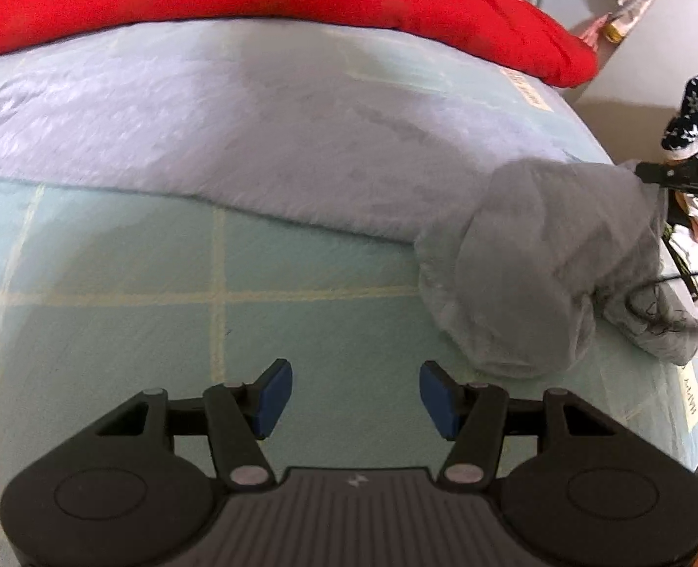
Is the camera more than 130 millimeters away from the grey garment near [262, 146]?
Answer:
Yes
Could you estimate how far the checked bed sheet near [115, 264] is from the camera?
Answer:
Approximately 219 millimeters
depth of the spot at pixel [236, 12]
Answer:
Approximately 445 millimeters
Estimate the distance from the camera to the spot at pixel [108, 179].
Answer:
Approximately 251 millimeters
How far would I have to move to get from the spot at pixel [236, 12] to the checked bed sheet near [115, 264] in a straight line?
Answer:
Approximately 475 millimeters
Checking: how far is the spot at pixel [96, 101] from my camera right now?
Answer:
Approximately 292 millimeters
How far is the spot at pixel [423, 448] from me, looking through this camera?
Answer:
Approximately 218 millimeters
